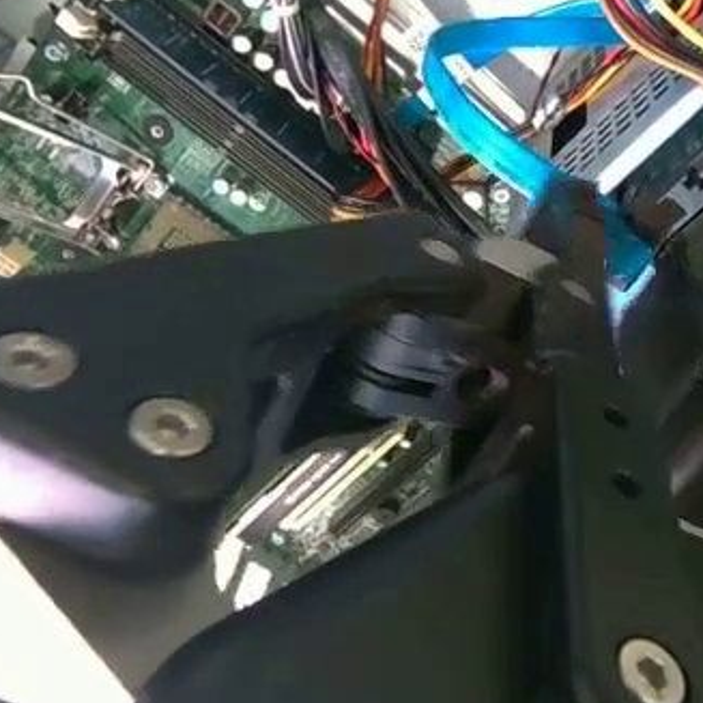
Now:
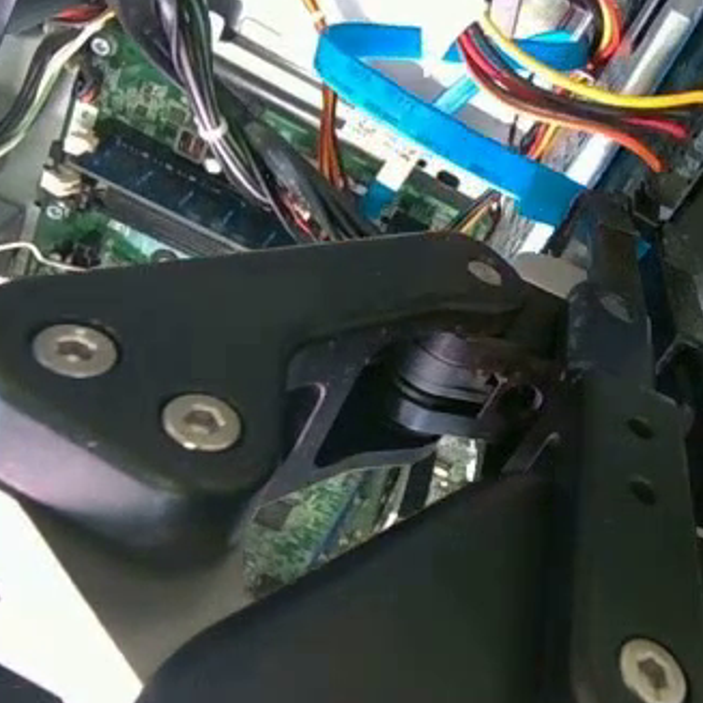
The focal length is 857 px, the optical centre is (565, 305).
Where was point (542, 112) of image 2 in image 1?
[667, 57]
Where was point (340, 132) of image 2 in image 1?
[383, 40]
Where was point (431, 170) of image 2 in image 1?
hidden
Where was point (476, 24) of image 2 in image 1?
out of view
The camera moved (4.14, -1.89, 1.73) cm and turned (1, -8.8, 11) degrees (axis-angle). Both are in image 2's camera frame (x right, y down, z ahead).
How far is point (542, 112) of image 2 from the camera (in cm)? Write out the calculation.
Same point in image 1: (667, 57)
Lens distortion: small
With the camera's turn undone = (667, 57) rotated by (-1, 8.8, -11) degrees = (753, 39)
Parallax in x = 753 − 542 = 211 px
Pixels from centre = 753 − 565 = 188 px
Depth = (focal length × move right − pixels from centre × move ahead) / parallax = (857 × 4.14 − 188 × 1.73) / 211 = (3547.98 − 325.24) / 211 = 3222.74 / 211 = 15.3 cm
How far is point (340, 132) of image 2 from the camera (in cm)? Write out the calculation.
Same point in image 1: (383, 40)
Lens distortion: small
With the camera's turn undone = (383, 40) rotated by (-1, 8.8, -11) degrees = (473, 88)
Parallax in x = 473 − 340 = 133 px
Pixels from centre = 473 − 565 = -92 px
Depth = (focal length × move right − pixels from centre × move ahead) / parallax = (857 × 4.14 − (-92) × 1.73) / 133 = (3547.98 − (-159.16)) / 133 = 3707.14 / 133 = 27.9 cm
